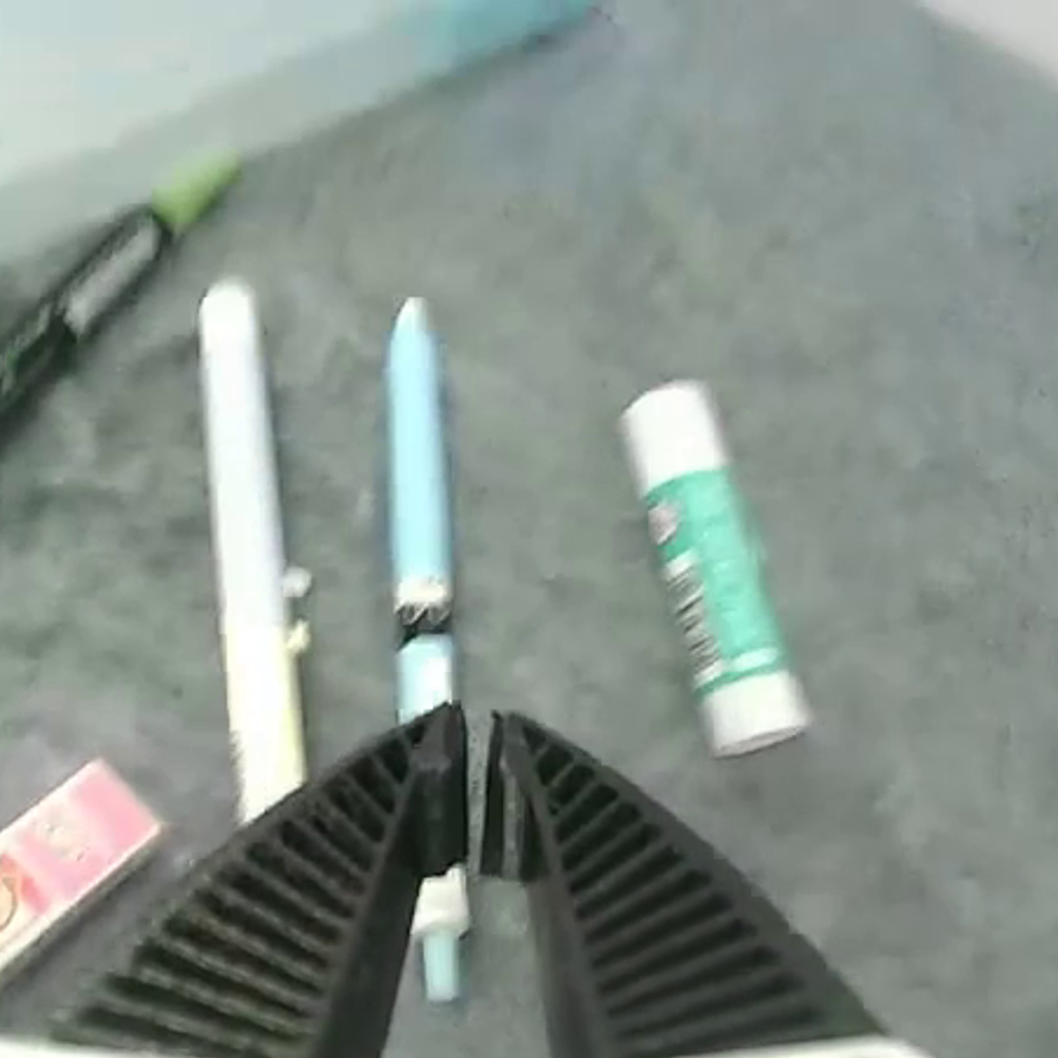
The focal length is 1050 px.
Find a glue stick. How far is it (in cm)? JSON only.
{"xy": [710, 569], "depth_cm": 22.7}
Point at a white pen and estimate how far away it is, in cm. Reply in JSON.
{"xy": [244, 534], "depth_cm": 20.0}
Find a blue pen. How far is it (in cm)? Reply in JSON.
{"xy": [413, 488], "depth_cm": 21.9}
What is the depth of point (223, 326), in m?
0.221
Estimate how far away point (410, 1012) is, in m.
0.185
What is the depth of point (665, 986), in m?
0.086
